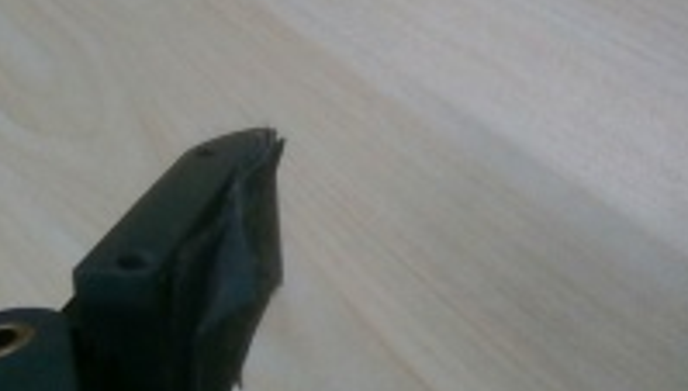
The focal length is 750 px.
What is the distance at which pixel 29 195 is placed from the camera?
0.193 m

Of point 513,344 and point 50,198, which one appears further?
point 50,198

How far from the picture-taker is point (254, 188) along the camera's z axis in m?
0.092

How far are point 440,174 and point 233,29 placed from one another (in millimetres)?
69

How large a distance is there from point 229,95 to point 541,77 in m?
0.072

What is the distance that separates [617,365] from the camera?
11.8cm

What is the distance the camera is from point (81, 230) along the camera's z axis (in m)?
0.181

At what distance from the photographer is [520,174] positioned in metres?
0.136

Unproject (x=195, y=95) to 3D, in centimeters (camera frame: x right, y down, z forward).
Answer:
(-3.4, -2.4, 18.0)

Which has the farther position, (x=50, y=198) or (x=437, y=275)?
(x=50, y=198)

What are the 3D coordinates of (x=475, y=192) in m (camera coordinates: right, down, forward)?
(0.025, -0.001, 0.139)

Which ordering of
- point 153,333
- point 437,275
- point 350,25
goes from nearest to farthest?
1. point 153,333
2. point 437,275
3. point 350,25

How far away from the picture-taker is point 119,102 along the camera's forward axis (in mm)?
191

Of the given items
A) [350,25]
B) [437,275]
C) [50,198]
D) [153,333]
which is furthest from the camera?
[50,198]

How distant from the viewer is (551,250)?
12.9 centimetres

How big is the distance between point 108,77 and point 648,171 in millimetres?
134

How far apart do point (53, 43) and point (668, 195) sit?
0.164 m

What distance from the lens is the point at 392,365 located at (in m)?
0.136

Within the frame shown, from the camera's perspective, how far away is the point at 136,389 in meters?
0.072

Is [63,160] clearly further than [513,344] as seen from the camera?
Yes

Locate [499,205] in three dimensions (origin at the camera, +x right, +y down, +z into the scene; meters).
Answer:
(0.029, 0.002, 0.136)

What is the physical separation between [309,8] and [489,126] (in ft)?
0.184

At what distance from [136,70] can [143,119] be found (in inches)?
0.60
